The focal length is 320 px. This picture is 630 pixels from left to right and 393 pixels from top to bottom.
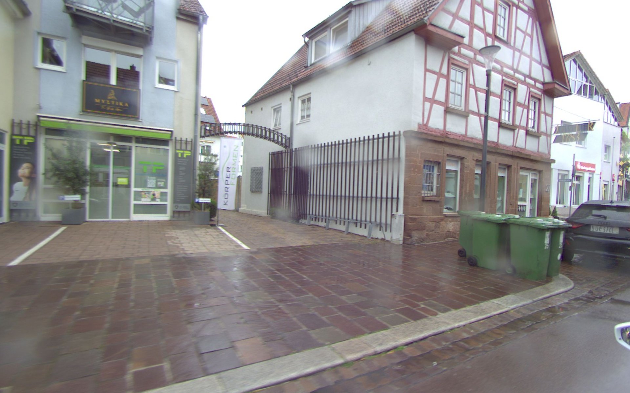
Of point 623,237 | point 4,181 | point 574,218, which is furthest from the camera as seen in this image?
point 4,181

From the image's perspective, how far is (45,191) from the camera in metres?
10.2

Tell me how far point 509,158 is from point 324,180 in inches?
272

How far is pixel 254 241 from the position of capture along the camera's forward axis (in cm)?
830

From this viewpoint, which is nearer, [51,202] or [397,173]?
[397,173]

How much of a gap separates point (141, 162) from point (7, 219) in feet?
12.9

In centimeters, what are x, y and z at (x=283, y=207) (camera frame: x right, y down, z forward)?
(-144, 35, 1352)

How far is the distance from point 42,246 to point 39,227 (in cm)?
255

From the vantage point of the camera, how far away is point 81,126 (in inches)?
401

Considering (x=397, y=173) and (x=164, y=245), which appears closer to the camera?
(x=164, y=245)

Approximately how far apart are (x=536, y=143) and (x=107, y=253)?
49.4ft

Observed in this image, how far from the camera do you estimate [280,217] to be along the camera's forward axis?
522 inches

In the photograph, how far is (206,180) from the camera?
11231 mm

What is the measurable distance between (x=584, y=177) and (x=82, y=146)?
32.9 m

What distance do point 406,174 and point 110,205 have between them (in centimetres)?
985

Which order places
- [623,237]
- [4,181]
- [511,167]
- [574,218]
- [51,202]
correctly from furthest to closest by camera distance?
[511,167] > [51,202] > [4,181] > [574,218] > [623,237]

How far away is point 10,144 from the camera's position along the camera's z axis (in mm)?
9490

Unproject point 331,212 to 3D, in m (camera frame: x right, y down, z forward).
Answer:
(0.51, 0.45, 11.47)

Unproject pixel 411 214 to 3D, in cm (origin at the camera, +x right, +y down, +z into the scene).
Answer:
(270, 42, 922)

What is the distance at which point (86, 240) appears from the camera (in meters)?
7.49

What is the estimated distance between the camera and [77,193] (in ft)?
34.4

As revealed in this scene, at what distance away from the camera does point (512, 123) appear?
12.1 metres
